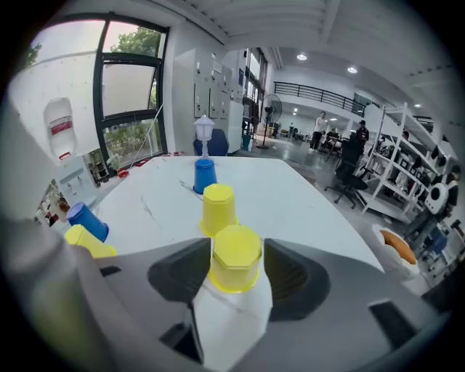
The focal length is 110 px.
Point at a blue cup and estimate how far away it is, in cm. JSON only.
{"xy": [205, 176], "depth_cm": 26.4}
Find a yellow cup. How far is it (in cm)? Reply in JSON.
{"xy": [219, 216], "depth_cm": 16.2}
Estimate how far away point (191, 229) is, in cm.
18.9
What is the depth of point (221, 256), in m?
0.10
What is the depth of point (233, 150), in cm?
233.3
